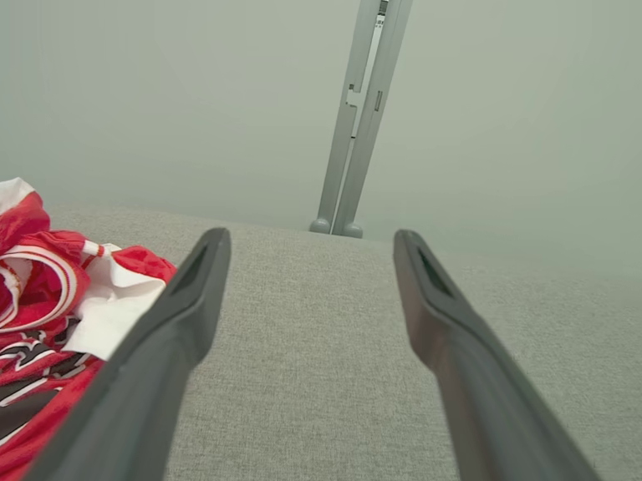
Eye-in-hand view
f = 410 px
[request] Estimate depth: the surface at (x=197, y=23). Answer in millimetres. Format: JSON
[reply] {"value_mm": 618}
[request] Estimate depth: the surface at (x=583, y=118). Answer in millimetres. Format: JSON
[reply] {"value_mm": 745}
[request] Estimate depth: the surface at (x=158, y=413). Answer in millimetres. Format: JSON
[reply] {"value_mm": 65}
[request] Estimate depth: the surface at (x=312, y=463). Answer in millimetres. Format: JSON
[reply] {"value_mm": 233}
[request] Estimate depth: the surface at (x=143, y=204). Answer in millimetres. Format: JSON
[reply] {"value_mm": 760}
[request] Estimate depth: the surface at (x=609, y=42). Answer in millimetres. Format: JSON
[reply] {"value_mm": 683}
